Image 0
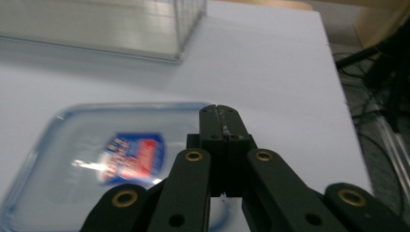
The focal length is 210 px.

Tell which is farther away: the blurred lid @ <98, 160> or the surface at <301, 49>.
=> The surface at <301, 49>.
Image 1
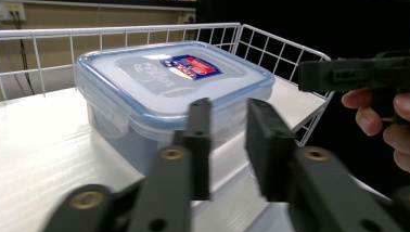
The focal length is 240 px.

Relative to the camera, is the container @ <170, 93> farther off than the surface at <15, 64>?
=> No.
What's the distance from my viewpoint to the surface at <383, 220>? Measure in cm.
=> 4.4 cm.
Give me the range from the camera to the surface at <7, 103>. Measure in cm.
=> 18.0 cm.
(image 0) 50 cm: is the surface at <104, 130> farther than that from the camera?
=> No.
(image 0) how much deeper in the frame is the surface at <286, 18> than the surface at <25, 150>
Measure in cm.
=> 16.9 cm.
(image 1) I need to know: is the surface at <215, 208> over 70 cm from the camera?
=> No.
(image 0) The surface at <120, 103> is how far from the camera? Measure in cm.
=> 22.9 cm.
